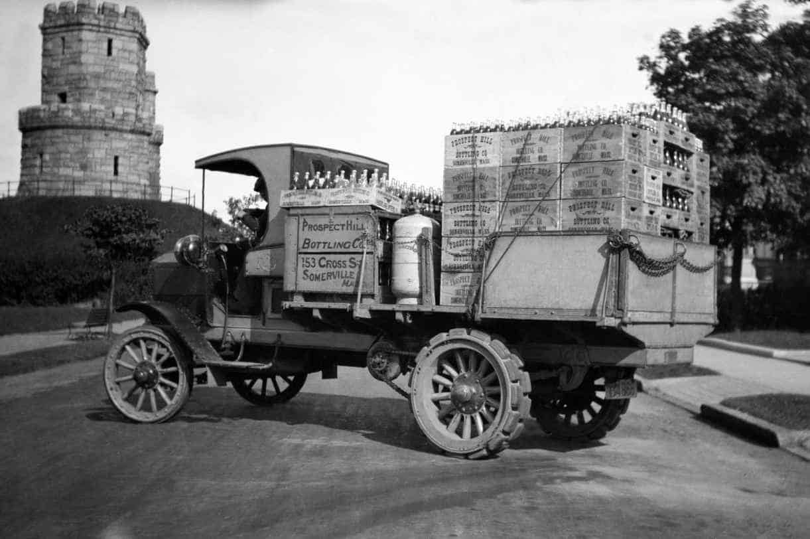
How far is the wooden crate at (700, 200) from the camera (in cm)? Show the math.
Edge pixels: (701, 186), (701, 214)
Real size ≈ 25.9 cm
Size in pixels = 214 − 186 = 28 px
Focal length ≈ 930 px
Depth = focal length × real size / size in pixels = 930 × 25.9 / 28 = 860.2 cm
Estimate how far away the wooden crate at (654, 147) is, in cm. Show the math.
Edge pixels: (654, 132), (653, 167)
Real size ≈ 30.1 cm
Size in pixels = √((654 − 653)² + (167 − 132)²) = 35 px
Depth = focal length × real size / size in pixels = 930 × 30.1 / 35 = 799.8 cm
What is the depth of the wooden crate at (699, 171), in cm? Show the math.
Edge pixels: (700, 151), (700, 186)
Real size ≈ 33.1 cm
Size in pixels = 186 − 151 = 35 px
Depth = focal length × real size / size in pixels = 930 × 33.1 / 35 = 879.5 cm
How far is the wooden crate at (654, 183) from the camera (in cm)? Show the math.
Edge pixels: (653, 168), (652, 204)
Real size ≈ 30.7 cm
Size in pixels = √((653 − 652)² + (204 − 168)²) = 36 px
Depth = focal length × real size / size in pixels = 930 × 30.7 / 36 = 793.1 cm
